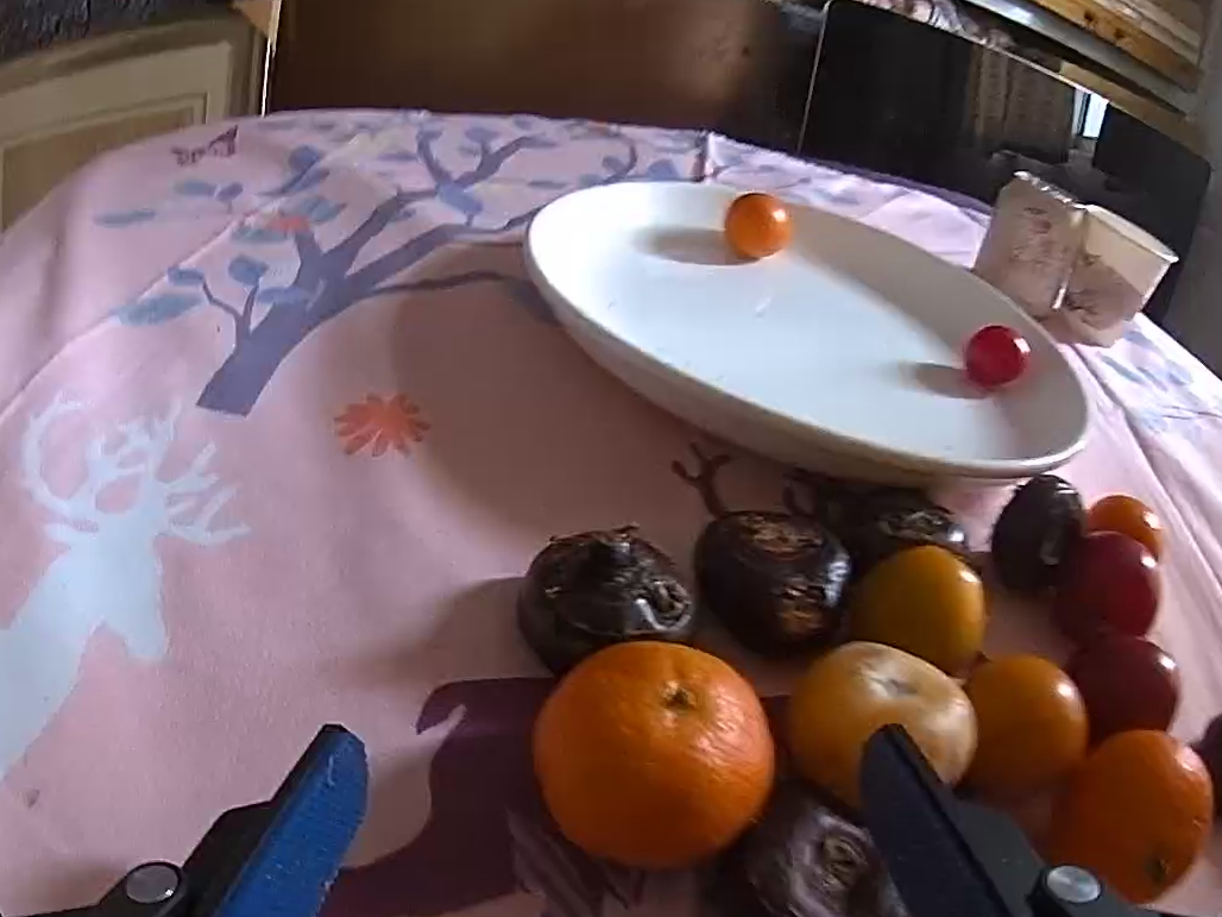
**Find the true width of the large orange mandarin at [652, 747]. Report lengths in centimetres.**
4.6 centimetres

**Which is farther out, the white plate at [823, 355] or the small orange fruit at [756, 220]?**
the small orange fruit

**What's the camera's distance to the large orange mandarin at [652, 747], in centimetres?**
12.4 centimetres

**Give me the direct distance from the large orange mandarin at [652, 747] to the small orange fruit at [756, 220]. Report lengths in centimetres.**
31.1 centimetres

